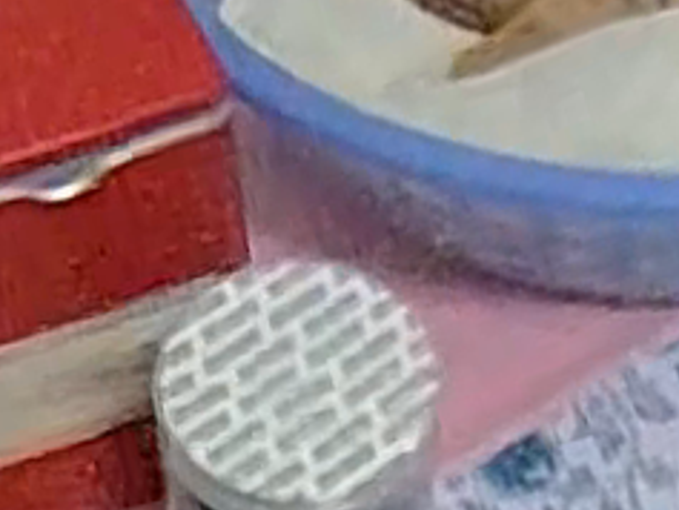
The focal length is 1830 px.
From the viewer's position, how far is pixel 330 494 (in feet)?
1.16

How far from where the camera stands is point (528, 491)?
49.2 centimetres

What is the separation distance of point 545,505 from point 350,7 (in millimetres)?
171

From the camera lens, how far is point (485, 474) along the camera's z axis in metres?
0.49

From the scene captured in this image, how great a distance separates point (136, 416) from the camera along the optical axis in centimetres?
46.0

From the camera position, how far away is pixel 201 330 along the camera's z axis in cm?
37.2

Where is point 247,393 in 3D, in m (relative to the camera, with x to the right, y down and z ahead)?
(-0.018, 0.028, 0.367)

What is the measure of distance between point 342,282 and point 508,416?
0.14 m

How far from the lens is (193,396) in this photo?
14.39 inches

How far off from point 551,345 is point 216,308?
0.17 meters

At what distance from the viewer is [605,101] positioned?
0.48 metres

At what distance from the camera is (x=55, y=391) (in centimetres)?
44.2

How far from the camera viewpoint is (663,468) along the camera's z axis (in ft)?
1.62

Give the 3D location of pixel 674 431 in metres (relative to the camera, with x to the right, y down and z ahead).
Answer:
(0.089, 0.047, 0.501)

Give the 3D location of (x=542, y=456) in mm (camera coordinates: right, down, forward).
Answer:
(54, 54, 498)

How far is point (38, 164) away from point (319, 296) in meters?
0.07

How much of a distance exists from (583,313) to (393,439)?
6.83 inches
